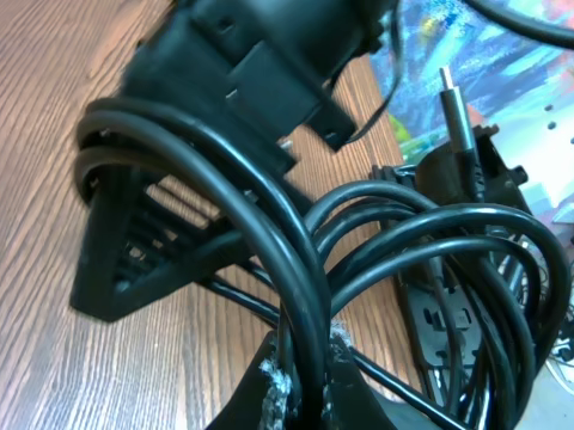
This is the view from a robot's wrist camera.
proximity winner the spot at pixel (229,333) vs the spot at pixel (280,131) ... the spot at pixel (280,131)
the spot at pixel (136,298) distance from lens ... 0.123 meters
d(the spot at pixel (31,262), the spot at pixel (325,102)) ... 0.345 meters
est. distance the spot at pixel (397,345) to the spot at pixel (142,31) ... 0.591 meters
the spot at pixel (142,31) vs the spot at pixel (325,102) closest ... the spot at pixel (325,102)
